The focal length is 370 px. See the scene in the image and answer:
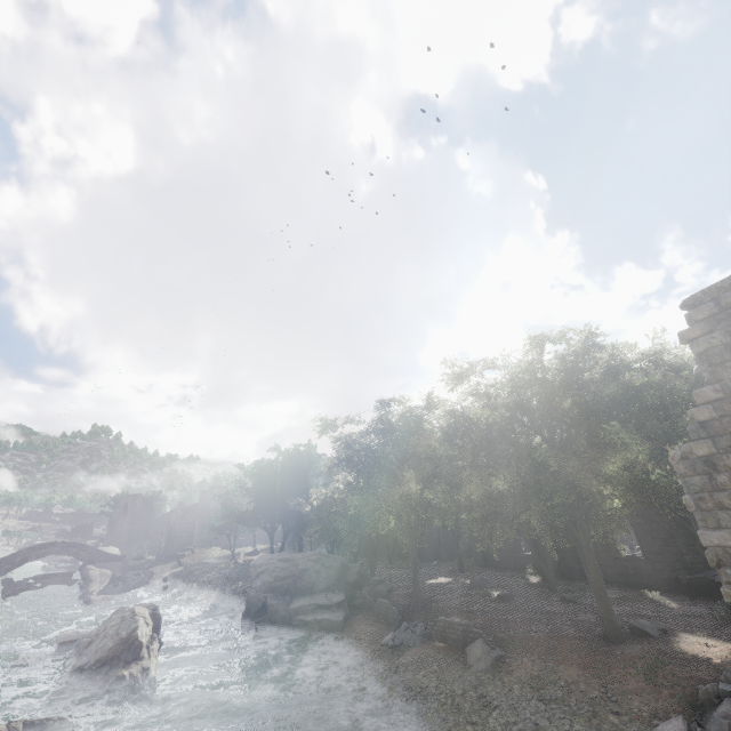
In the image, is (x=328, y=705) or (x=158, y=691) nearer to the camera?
(x=328, y=705)

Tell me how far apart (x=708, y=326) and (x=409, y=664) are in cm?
1609

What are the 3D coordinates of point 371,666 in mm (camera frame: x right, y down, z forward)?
(270, 12931, 15703)

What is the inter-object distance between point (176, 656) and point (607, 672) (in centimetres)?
2217

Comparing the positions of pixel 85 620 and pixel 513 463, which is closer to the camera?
pixel 513 463

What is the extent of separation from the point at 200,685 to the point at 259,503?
63.1ft

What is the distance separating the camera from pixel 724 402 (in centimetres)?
909

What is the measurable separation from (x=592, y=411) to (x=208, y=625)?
27.4 meters

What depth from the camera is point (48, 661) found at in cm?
1914

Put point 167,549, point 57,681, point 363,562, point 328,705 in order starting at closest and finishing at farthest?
1. point 328,705
2. point 57,681
3. point 363,562
4. point 167,549

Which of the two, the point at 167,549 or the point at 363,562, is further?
the point at 167,549

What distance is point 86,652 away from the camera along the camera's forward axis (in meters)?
17.1

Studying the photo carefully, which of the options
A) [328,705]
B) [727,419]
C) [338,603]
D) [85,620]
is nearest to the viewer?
[727,419]

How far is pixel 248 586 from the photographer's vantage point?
1190 inches

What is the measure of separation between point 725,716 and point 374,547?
40599 mm

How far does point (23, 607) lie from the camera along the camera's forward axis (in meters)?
35.3

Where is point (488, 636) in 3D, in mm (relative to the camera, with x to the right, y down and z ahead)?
(5199, 11487, 15477)

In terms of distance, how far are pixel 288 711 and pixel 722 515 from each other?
52.0 feet

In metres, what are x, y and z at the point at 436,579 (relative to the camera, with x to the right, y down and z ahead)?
(5.35, 16.06, 27.41)

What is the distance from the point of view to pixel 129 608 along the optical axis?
1945 centimetres

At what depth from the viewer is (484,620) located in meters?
17.0

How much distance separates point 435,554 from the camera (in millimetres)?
39250

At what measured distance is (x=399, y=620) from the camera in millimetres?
18578
